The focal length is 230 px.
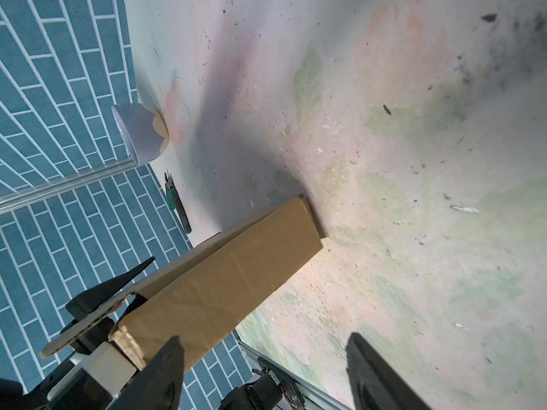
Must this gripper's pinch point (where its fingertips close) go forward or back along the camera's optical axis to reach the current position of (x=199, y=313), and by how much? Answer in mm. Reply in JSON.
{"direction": "forward", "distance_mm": 67}

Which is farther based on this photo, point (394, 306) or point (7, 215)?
point (7, 215)

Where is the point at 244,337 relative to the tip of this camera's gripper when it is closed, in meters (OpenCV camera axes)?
(-0.085, 0.336, 0.617)

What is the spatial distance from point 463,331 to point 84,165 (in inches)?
38.77

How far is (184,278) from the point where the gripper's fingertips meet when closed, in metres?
0.087

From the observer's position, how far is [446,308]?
0.515ft

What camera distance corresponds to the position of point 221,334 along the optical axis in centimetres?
16.5

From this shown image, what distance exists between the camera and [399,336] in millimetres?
199

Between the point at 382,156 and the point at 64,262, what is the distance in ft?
3.038

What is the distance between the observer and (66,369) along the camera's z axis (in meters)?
0.211

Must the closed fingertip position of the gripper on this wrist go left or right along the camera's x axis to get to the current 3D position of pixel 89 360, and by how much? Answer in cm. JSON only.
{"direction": "left", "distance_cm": 13.5}

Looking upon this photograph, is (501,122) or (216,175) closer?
(501,122)

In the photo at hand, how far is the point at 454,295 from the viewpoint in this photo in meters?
0.150

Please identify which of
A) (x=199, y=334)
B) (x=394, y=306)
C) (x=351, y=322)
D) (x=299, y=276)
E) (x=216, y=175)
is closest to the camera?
(x=199, y=334)

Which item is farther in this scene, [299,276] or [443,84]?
[299,276]

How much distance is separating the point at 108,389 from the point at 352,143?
24.5 centimetres

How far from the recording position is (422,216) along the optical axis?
14.7cm

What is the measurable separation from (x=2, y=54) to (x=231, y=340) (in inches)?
35.10

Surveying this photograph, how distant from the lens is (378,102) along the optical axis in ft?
0.467

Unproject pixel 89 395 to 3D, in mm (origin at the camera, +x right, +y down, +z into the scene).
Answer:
(-134, 129, 155)

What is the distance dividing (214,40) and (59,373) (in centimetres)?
34.8

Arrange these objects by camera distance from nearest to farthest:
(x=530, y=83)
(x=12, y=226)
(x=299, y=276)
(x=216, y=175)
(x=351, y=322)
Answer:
(x=530, y=83) < (x=351, y=322) < (x=299, y=276) < (x=216, y=175) < (x=12, y=226)

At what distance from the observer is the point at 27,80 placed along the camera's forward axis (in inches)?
17.56

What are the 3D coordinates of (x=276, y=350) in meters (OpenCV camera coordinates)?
(0.005, 0.297, 0.492)

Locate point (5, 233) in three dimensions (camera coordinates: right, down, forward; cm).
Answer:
(-80.8, 8.0, 65.2)

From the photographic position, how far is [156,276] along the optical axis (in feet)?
0.596

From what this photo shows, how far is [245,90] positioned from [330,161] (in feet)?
0.377
